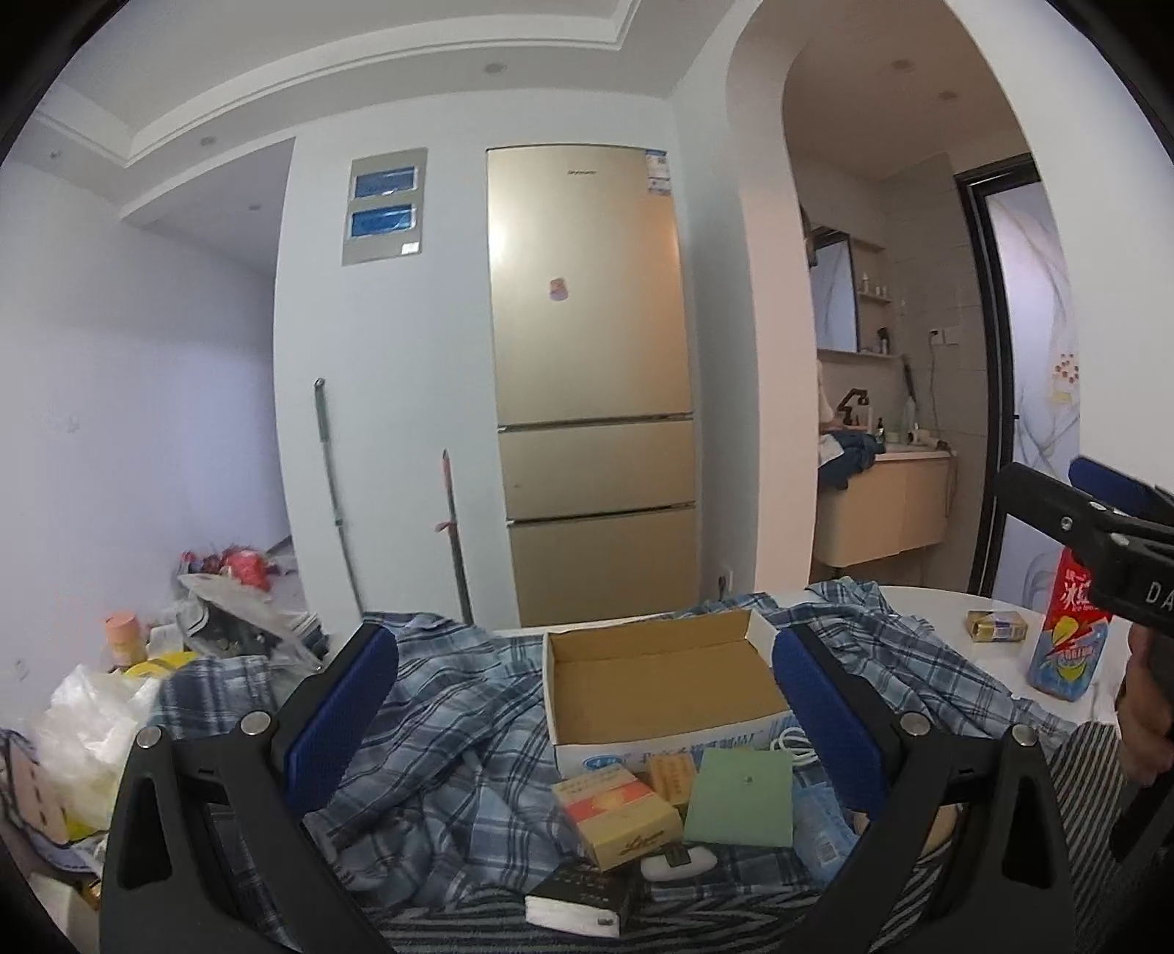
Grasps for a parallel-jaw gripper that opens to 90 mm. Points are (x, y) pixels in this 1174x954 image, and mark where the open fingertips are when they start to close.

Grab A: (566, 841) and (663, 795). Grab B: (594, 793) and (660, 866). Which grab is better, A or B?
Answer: A

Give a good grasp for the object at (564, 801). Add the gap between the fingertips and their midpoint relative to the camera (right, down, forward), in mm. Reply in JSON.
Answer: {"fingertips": [[556, 833], [665, 792]], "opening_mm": 79, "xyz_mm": [17, 204, 237]}

